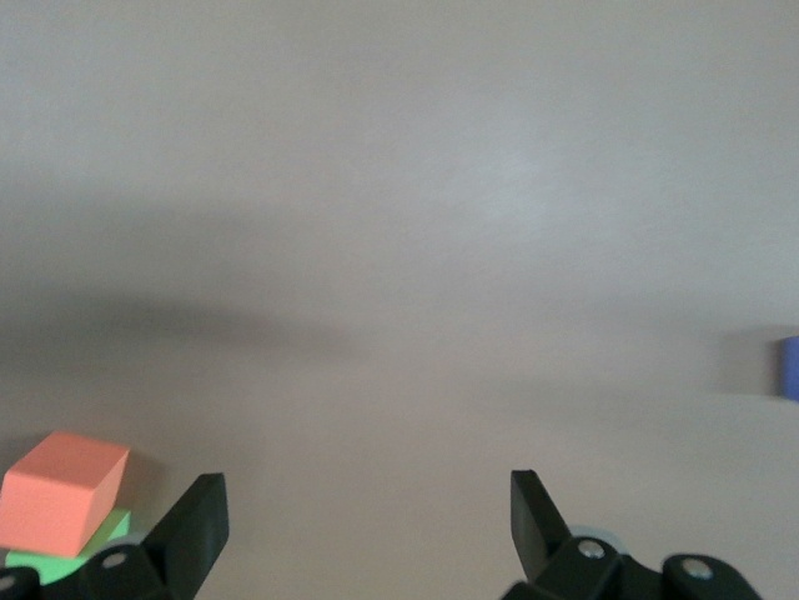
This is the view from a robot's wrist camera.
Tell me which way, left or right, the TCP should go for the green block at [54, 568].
Left.
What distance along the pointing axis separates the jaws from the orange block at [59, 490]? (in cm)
Approx. 18 centimeters.
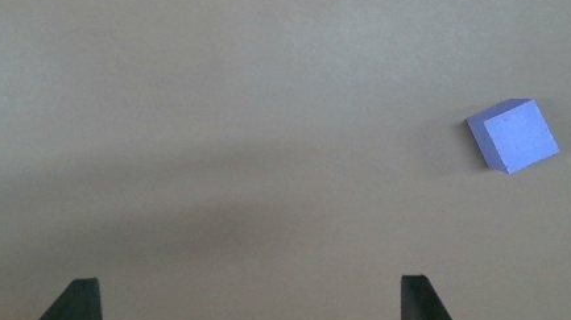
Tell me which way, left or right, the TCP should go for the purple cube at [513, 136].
Right.
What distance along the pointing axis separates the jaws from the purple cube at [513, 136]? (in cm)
Approx. 36 centimeters.
